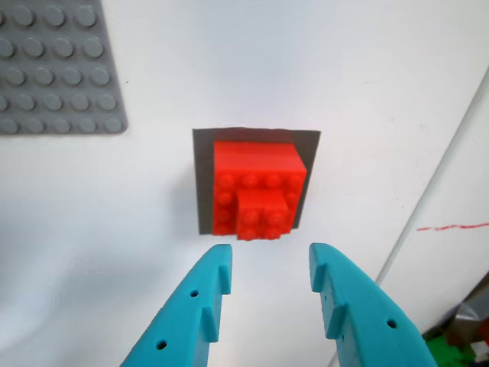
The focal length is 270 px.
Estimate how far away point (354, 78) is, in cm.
9.4
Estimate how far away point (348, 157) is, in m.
0.113
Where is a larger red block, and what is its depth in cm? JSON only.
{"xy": [258, 176], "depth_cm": 8.9}
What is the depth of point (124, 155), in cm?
9.9
